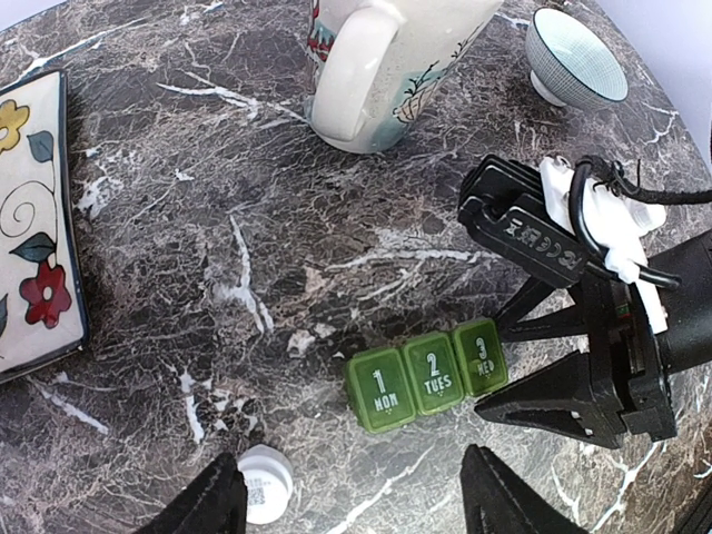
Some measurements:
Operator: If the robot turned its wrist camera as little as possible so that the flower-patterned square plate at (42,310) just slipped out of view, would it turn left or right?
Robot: Right
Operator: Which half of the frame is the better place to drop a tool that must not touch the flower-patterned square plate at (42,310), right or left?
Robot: Right
